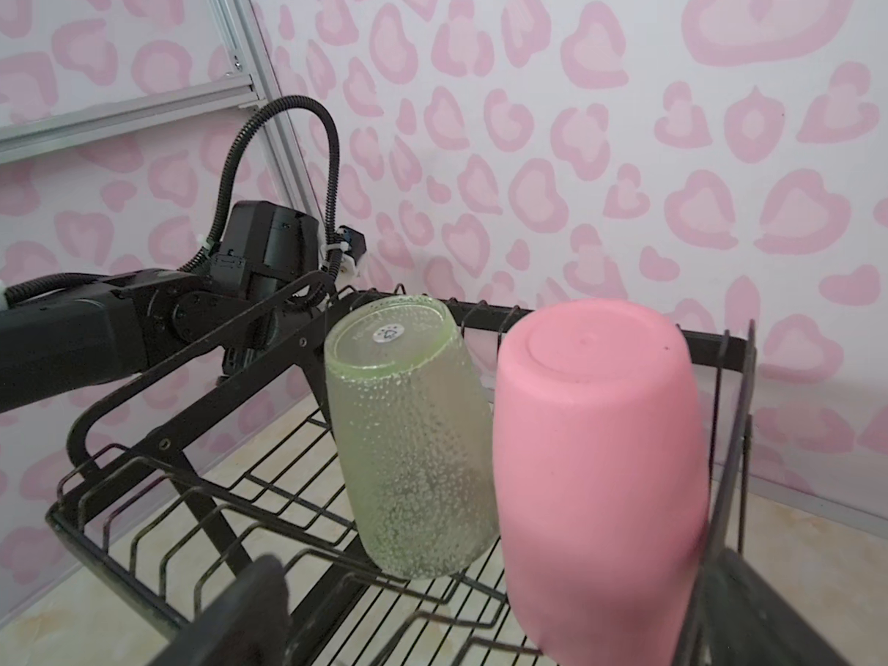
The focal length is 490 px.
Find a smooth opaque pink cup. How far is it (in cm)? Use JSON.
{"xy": [598, 431], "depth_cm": 13.4}
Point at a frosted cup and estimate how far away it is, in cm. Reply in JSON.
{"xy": [407, 400], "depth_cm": 18.8}
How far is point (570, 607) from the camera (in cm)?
15.8
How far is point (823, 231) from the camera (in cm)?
36.3
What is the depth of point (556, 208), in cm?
49.3
